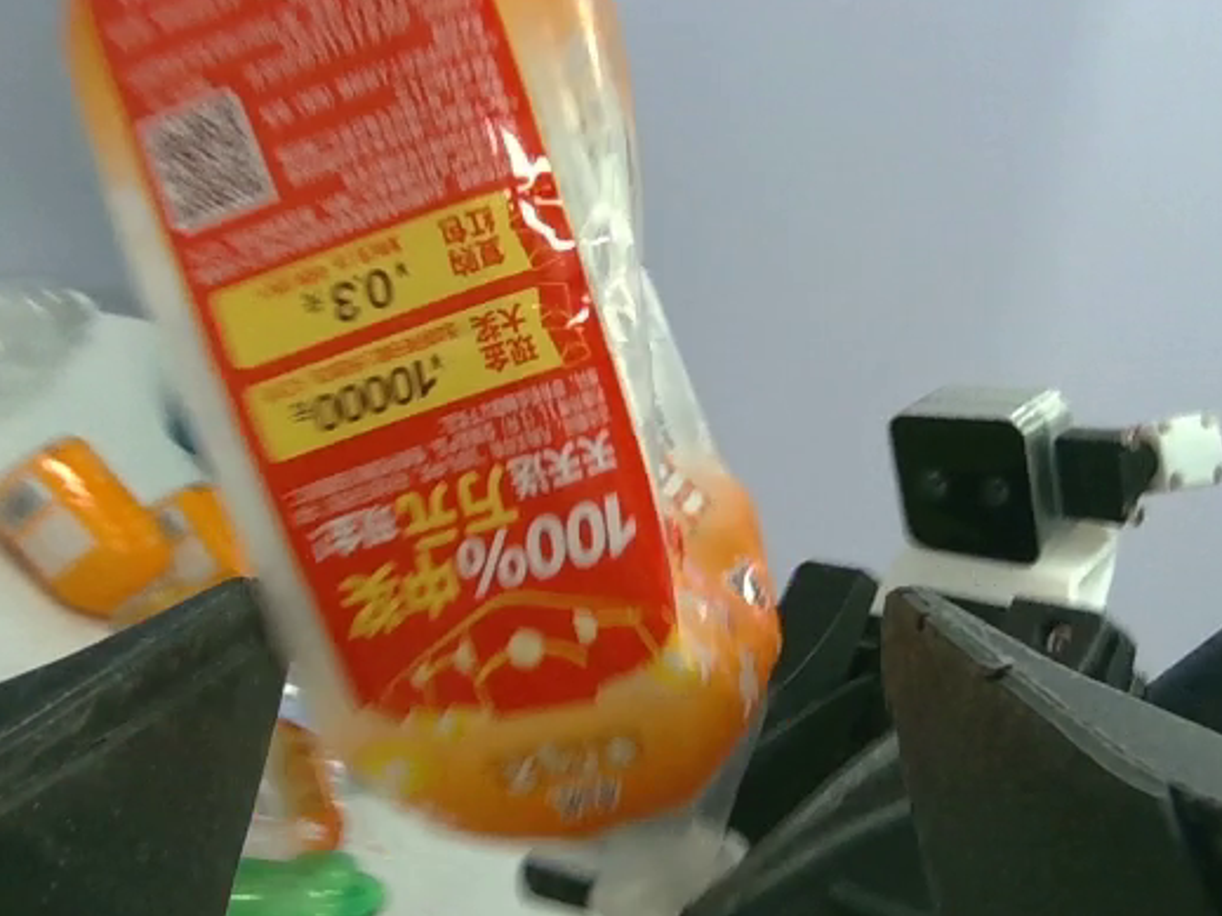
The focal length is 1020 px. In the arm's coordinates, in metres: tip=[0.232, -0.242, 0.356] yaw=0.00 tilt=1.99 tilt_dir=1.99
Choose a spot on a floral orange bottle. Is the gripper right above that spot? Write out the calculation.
Floral orange bottle: pixel (349, 62)
Going straight down, the gripper lands at: (576, 601)
Offset right in the picture ≈ -0.067 m
Offset up in the picture ≈ -0.012 m, ignoring height (the point only appears above the landing spot because of the viewpoint)
Picture right, in the arm's axes = (cos(yaw), sin(yaw)) = (cos(0.00), sin(0.00)) = (1.000, 0.000)
Picture up, in the arm's axes = (-sin(yaw), cos(yaw)) = (0.000, 1.000)
Move = offset right × picture right + offset up × picture up = -0.067 × (1.000, 0.000) + (-0.012) × (0.000, 1.000) = (-0.067, -0.012) m
Target = tip + move = (0.232, -0.242) + (-0.067, -0.012) = (0.165, -0.254) m
Distance to move = √((-0.067)² + (-0.012)²) = 0.068 m
Lined up (within 0.02 m)? 0.068 ≥ 0.02, so no
